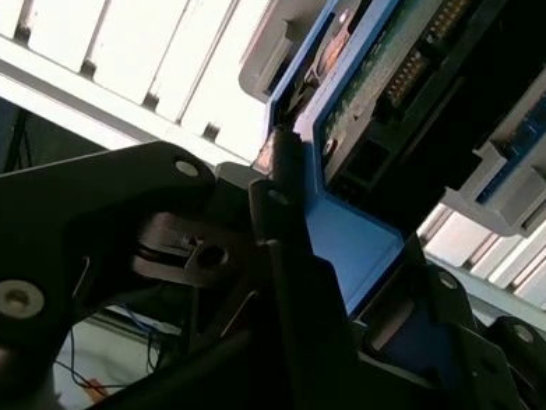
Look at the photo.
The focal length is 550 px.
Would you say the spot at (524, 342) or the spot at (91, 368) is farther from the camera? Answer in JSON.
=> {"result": "spot at (91, 368)"}
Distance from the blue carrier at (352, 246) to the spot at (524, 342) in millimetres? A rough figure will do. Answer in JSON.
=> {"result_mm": 43}
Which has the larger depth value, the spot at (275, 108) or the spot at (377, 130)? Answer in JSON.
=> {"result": "spot at (275, 108)"}
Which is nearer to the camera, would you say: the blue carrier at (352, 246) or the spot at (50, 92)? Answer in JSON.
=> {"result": "blue carrier at (352, 246)"}
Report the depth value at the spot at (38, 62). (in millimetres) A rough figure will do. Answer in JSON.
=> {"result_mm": 327}
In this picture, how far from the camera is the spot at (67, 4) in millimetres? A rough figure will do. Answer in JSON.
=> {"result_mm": 311}
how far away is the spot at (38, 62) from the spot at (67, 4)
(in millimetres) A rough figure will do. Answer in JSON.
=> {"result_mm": 39}
